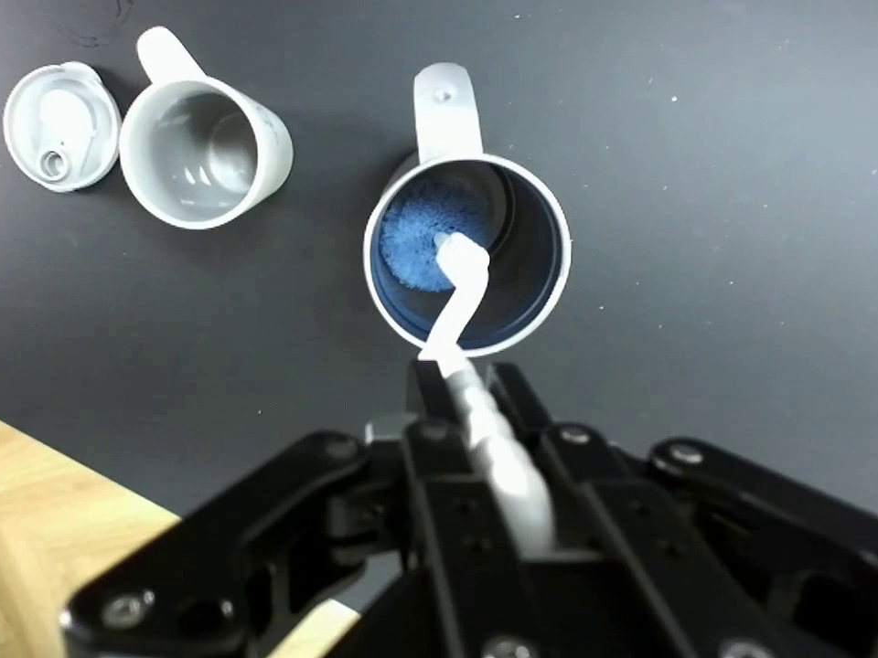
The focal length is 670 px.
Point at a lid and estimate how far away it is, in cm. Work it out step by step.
Pixel: (60, 115)
Edge pixels: (33, 71), (90, 183)
Span in the image = sqrt((90 - 33)**2 + (183 - 71)**2) = 126 px
True span ~ 8.9 cm
Depth = focal length * true span / span in the image = 670 * 8.9 / 126 = 47.3 cm
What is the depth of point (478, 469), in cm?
13.0
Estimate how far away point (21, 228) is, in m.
0.541
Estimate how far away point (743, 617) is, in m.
0.074
